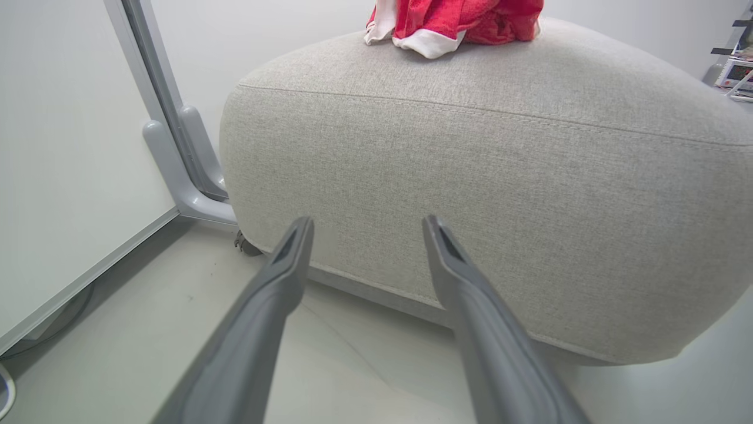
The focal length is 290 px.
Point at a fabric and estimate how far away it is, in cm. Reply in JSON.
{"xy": [427, 25], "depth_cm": 26.1}
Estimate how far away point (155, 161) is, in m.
0.502
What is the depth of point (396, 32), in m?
0.297
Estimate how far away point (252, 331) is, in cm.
6.5
